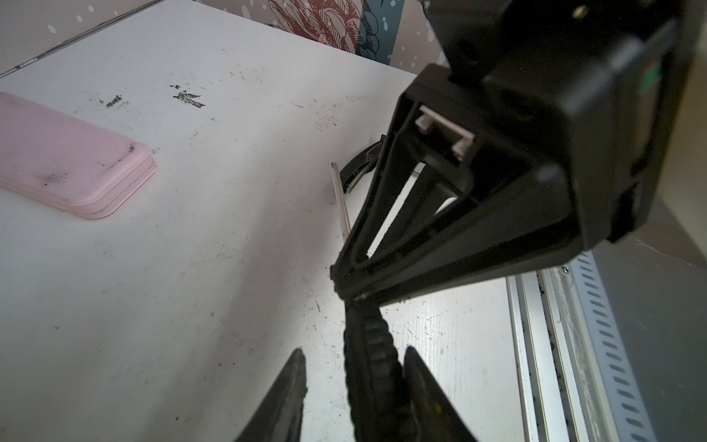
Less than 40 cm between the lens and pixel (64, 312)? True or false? true
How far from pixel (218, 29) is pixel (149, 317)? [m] approximately 0.518 m
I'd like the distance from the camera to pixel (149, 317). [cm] approximately 21.7 cm
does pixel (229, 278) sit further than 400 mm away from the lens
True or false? false
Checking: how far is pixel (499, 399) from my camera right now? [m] approximately 0.231 m
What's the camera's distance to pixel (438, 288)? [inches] approximately 3.8 in
